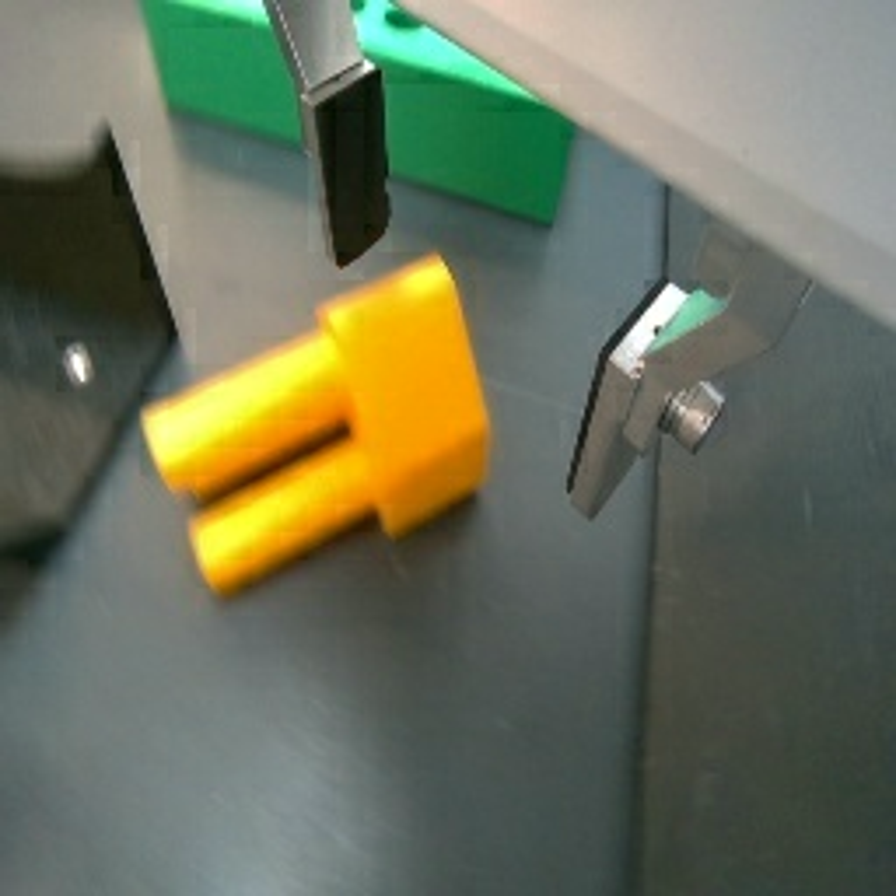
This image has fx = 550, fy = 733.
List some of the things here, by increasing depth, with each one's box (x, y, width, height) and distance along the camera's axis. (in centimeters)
1. yellow plastic plug: [144, 256, 346, 339]; 17.1 cm
2. green block with holes: [140, 0, 434, 224]; 27.0 cm

